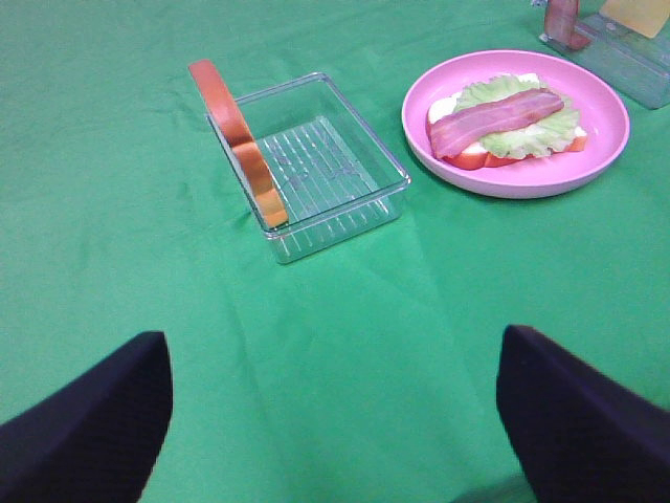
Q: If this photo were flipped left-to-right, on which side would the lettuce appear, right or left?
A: Left
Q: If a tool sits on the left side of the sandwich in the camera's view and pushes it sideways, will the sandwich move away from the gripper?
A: Yes
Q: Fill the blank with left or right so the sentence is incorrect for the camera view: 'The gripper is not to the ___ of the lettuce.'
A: Left
